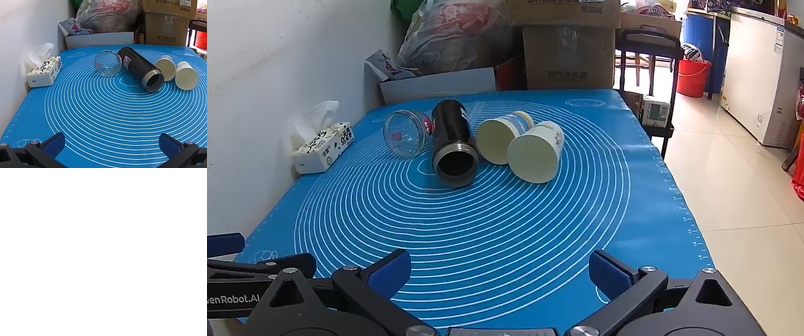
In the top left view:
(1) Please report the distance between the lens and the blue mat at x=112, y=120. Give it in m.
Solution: 0.298 metres
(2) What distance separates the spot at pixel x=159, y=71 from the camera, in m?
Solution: 0.338 metres
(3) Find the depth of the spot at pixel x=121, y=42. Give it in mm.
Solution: 702 millimetres
